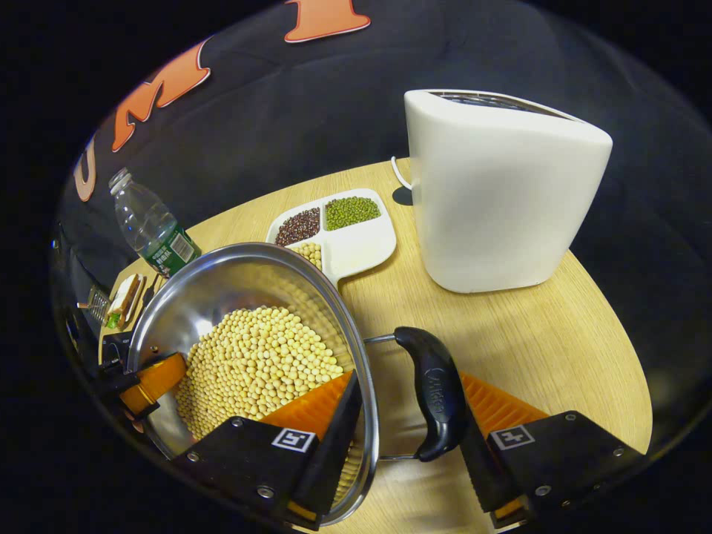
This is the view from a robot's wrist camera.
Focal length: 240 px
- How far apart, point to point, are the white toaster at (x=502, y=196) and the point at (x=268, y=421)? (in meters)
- Around 0.17 m.
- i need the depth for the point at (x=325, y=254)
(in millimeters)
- Depth: 242 mm.
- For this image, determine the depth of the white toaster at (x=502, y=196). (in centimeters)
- Estimated at 10 cm.
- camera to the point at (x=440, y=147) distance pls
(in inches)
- Approximately 4 in.
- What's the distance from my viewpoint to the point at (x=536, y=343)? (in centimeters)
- Close to 13 cm.
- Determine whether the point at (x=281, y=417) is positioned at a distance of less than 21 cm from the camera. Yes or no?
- yes
